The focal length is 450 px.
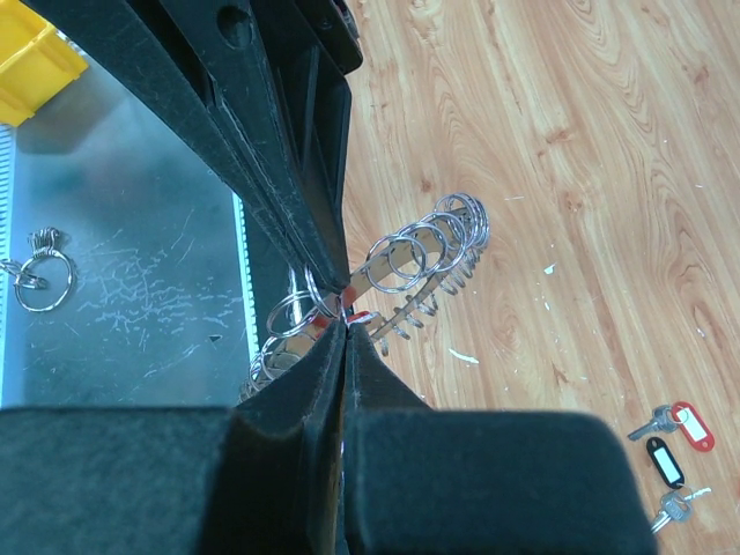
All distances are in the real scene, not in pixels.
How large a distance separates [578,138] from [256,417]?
0.572m

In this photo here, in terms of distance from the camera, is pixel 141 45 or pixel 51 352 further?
pixel 51 352

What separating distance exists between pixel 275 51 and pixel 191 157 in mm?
535

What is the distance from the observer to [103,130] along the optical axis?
66.0cm

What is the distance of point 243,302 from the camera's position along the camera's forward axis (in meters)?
0.549

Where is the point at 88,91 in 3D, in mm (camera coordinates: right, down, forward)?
(-428, -281, 685)

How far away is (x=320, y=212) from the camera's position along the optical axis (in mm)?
142

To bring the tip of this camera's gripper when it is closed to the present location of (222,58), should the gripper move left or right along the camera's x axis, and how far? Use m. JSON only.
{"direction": "left", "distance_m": 0.030}

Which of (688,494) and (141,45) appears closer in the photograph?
(141,45)

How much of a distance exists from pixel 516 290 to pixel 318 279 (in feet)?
1.316

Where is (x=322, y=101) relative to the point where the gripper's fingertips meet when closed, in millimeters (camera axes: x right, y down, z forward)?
(-9, -81, 10)

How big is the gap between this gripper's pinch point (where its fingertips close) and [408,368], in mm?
364

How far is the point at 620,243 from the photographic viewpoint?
19.58 inches

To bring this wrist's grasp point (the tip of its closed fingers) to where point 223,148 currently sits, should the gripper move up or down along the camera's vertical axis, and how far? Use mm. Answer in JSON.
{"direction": "up", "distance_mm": 55}

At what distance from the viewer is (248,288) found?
1.812 feet

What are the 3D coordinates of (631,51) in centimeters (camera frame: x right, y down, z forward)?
(33.2, -27.9, 55.7)

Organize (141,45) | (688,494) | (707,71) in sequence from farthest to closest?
(707,71)
(688,494)
(141,45)

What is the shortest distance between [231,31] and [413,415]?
11.1cm

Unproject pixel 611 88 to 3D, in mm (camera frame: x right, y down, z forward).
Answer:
(301, -229, 548)

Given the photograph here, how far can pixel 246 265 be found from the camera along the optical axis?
0.560 metres

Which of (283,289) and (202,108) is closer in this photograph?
(202,108)

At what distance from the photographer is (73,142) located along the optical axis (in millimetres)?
662

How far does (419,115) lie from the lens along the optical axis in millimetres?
581

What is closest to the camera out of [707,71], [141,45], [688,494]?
[141,45]

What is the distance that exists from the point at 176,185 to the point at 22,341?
28.5 centimetres

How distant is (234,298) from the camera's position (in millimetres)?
552

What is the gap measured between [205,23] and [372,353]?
90mm
